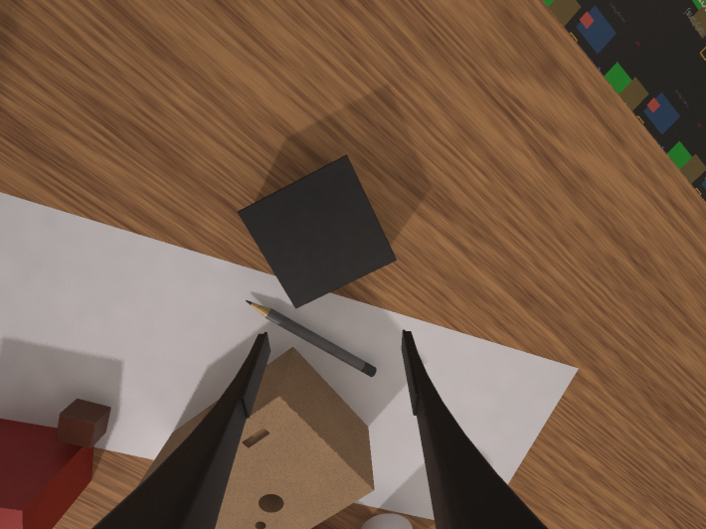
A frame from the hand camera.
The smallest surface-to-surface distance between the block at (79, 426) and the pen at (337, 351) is 19.2 centimetres.
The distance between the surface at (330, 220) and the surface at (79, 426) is 32.3 centimetres.
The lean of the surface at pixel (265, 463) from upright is 90 deg.
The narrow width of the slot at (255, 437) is 0.8 centimetres.
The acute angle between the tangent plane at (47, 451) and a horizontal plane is 90 deg.
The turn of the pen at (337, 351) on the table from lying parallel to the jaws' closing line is 35 deg.
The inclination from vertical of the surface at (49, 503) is 0 deg.
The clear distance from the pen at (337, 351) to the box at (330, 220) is 3.0 centimetres.
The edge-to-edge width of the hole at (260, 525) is 1.0 centimetres.
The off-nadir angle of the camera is 16 deg.
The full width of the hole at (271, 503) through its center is 2.2 centimetres.
